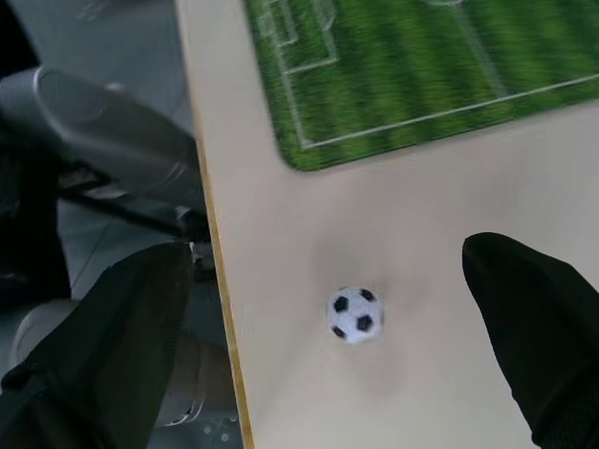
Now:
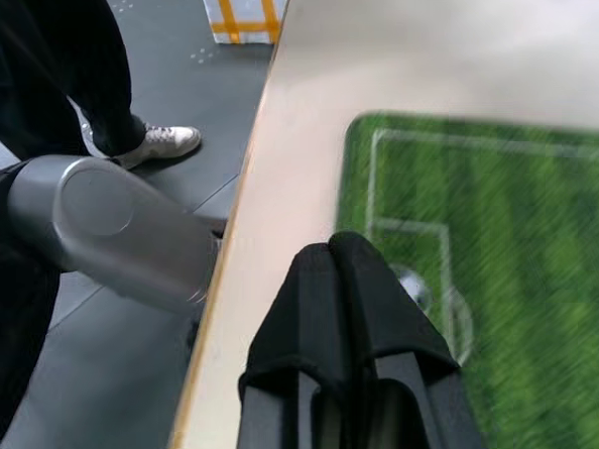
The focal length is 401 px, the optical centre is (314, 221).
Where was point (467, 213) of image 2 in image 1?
out of view
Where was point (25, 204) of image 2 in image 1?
[14, 106]
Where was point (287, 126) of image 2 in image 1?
out of view
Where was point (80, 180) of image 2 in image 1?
[49, 80]
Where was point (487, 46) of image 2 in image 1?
out of view
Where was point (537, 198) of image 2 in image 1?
out of view
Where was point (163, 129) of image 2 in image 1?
hidden
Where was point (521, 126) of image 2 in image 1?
out of view
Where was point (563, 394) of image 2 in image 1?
[389, 17]
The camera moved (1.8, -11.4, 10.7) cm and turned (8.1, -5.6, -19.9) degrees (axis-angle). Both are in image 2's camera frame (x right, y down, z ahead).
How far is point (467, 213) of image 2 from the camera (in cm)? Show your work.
Same point in image 1: out of view, so can't triangulate
Estimated depth: about 15.8 cm
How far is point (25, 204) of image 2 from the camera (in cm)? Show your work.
Same point in image 1: (14, 106)
Lens distortion: small
Corrected for the turn = (14, 106) rotated by (-8.1, 5.6, 19.9) degrees = (123, 91)
Shift in y = 91 - 204 = -113 px
Pixels from centre = 91 - 221 = -130 px
Depth = (focal length * move down - pixels from centre * move ahead) / shift = (401 * (-11.4) - (-130) * 10.7) / (-113) = (-4571.4 - (-1391)) / (-113) = -3180.4 / (-113) = 28.1 cm
